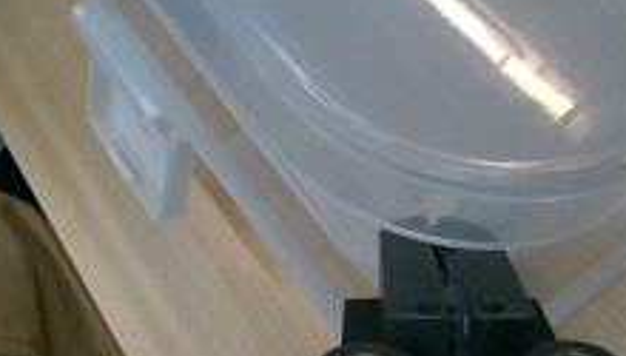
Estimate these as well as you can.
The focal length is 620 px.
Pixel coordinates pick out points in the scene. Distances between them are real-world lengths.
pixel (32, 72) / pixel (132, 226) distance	0.126 meters
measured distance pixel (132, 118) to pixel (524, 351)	0.214 meters
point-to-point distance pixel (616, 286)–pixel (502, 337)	0.188 meters
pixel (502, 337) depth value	0.076 meters
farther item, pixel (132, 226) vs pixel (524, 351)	Pixel (132, 226)
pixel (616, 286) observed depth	0.235 meters
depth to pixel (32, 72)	0.376 meters
